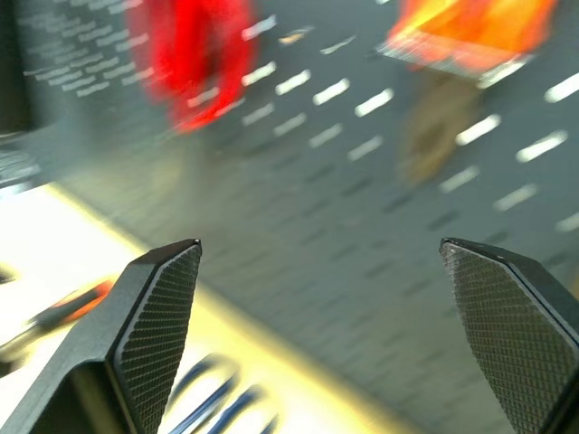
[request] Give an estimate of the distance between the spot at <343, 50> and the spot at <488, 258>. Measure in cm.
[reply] 12 cm
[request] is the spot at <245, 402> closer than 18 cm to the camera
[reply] no
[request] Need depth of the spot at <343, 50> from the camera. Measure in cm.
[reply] 16 cm
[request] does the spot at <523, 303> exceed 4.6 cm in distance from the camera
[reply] yes
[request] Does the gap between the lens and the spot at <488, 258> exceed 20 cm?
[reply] no
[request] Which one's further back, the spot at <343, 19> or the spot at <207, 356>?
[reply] the spot at <207, 356>
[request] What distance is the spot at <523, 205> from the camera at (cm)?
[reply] 15 cm
